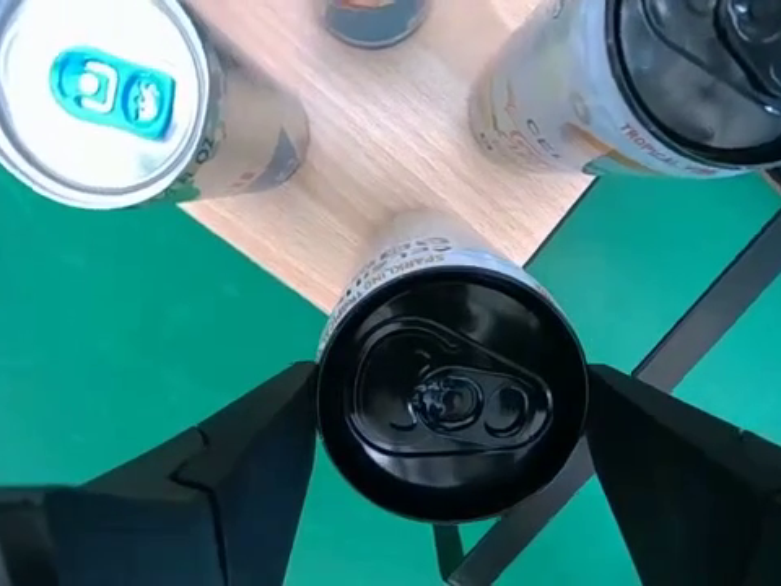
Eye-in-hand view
Image-frame vertical shift to point the gripper at the blue-lidded can at [370, 23] ... Up
Image-frame vertical shift to point the gripper at the silver can at [124, 113] ... Up
lateral correction for the silver can at [124, 113] ... Left
the blue-lidded can at [370, 23] L-R distance from jaws ... 0.024 m left
measured fingertip distance to the black lid at [453, 393] ... 0.010 m
